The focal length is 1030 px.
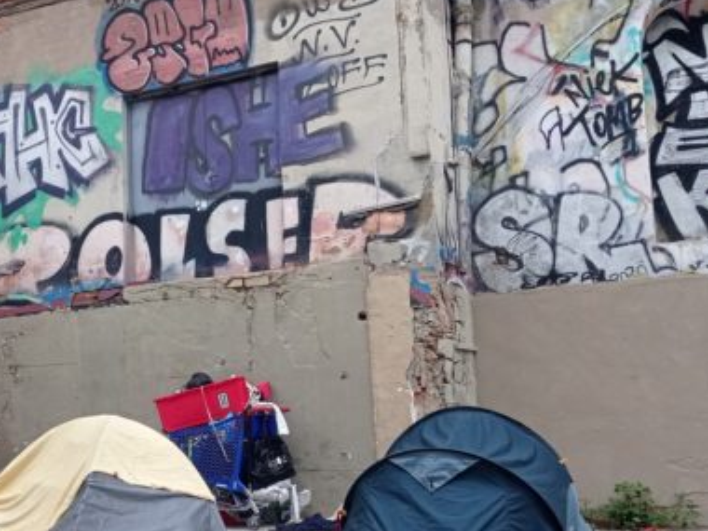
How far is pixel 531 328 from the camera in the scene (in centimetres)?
1234

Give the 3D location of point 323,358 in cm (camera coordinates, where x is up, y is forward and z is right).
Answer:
(-107, 1174, -35)

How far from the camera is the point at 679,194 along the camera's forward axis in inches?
477

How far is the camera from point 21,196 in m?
13.9

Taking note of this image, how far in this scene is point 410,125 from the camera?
11.8 m

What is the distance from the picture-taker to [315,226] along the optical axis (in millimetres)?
12068

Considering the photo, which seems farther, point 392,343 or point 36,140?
point 36,140

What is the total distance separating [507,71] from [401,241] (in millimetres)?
2810

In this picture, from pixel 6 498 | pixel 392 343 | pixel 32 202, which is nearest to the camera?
pixel 6 498

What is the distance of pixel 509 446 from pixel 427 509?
94 cm

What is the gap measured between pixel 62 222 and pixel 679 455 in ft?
26.8

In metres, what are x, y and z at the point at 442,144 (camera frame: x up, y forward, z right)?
(1.41, 12.19, 1.03)

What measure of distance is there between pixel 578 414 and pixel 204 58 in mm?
6304

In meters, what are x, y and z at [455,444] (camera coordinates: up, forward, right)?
(-1.48, 8.57, 0.84)

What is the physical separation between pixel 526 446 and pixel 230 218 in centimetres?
539

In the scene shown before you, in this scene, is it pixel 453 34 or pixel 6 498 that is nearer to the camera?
pixel 6 498

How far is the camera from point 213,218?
12792 mm

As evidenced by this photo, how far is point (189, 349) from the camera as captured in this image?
1249 centimetres

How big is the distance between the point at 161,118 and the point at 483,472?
23.4ft

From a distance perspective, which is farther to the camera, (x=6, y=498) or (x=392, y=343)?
(x=392, y=343)

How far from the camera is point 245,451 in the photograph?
36.2ft

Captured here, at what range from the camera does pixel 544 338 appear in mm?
12251

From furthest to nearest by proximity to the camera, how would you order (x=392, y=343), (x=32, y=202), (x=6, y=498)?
(x=32, y=202) → (x=392, y=343) → (x=6, y=498)
